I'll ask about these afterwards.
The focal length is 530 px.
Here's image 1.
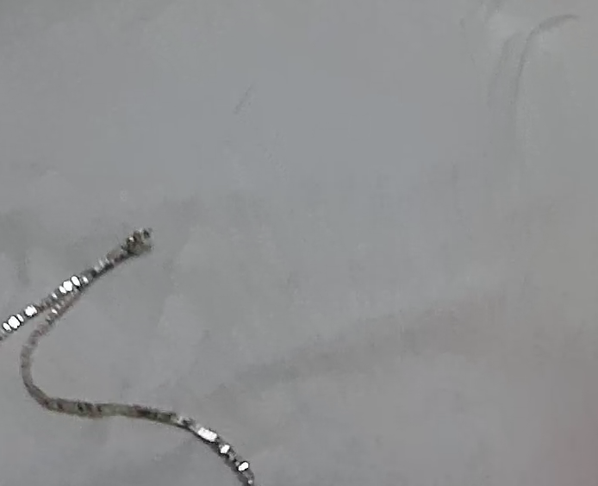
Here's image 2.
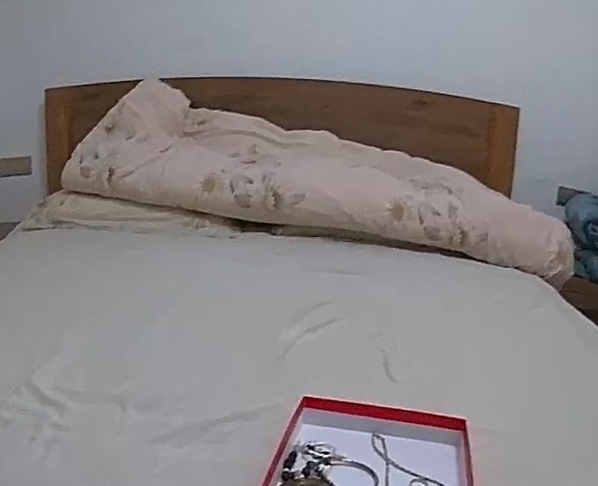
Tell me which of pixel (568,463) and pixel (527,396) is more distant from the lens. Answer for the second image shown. pixel (527,396)
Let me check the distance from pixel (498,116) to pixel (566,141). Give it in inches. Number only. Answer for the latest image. 12.9
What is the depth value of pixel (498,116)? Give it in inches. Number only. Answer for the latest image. 74.9
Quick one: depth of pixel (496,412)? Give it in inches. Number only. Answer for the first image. 5.2
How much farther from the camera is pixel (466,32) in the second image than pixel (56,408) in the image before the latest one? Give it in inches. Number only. 68.7
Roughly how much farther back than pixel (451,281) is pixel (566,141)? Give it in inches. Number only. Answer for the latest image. 25.5
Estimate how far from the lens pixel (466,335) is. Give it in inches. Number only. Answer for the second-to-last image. 6.0
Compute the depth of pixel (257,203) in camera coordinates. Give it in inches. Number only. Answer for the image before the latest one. 7.7
